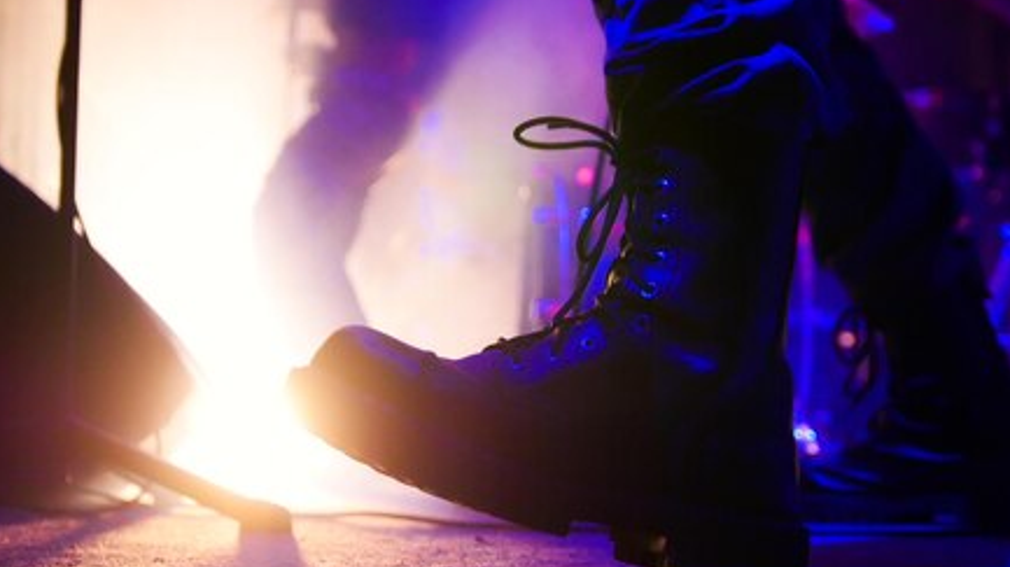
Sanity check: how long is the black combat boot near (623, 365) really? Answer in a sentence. It measures roughly 290 millimeters.
